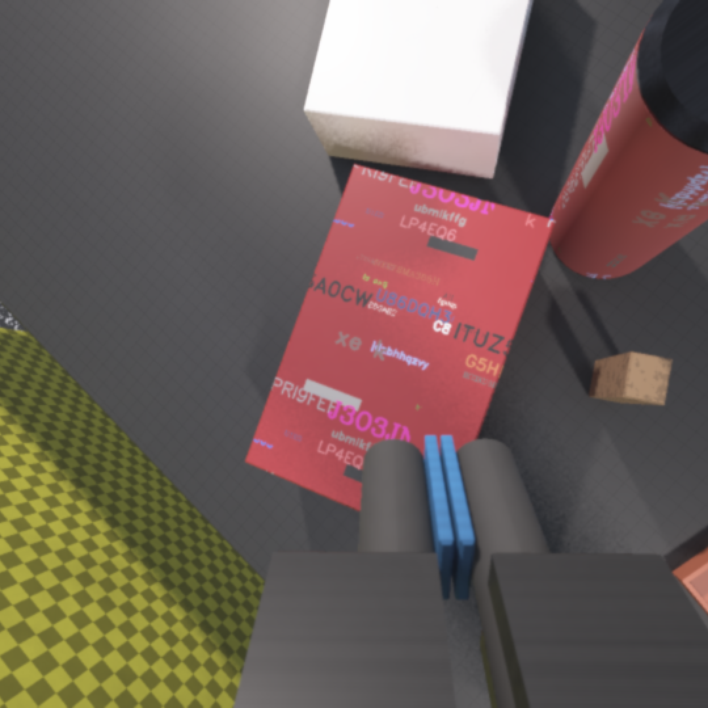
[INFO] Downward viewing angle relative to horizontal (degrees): 77
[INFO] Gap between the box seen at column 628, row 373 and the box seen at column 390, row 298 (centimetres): 4.5
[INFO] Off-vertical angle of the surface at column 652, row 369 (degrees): 90
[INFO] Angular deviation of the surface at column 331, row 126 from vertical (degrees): 0
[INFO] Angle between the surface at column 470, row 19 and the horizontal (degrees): 0
